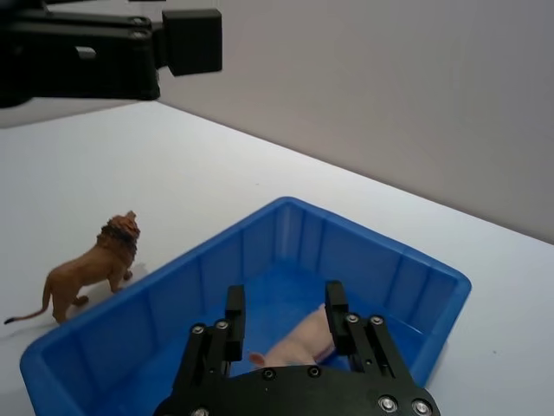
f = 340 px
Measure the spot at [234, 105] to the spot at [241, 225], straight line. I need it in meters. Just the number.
0.439

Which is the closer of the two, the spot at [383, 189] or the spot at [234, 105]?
spot at [383, 189]

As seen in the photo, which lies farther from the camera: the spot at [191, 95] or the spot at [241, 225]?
spot at [191, 95]

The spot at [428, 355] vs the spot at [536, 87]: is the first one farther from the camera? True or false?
false

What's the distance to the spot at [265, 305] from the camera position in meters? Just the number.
0.308

